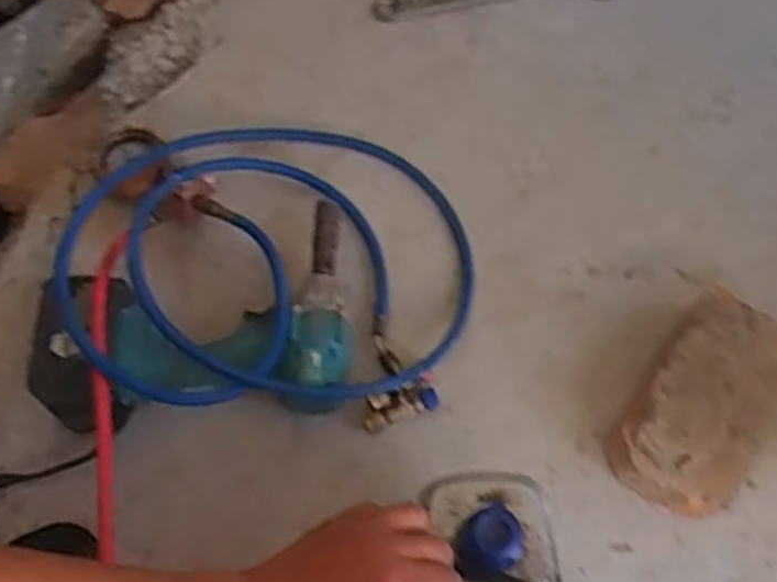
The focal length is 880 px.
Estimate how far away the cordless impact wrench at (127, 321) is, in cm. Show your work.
Edges: (26, 366), (353, 332)
Real size parallel to the image plane ≈ 29.0 cm
Size in the image = √((353 - 26)² + (366 - 332)²) = 329 px
Distance from the camera = focal length · real size / size in the image = 880 · 29.0 / 329 = 77.6 cm
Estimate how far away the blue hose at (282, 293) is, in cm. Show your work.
Edges: (52, 272), (472, 258)
Real size parallel to the image plane ≈ 38.9 cm
Size in the image = √((472 - 52)² + (272 - 258)²) = 420 px
Distance from the camera = focal length · real size / size in the image = 880 · 38.9 / 420 = 81.5 cm
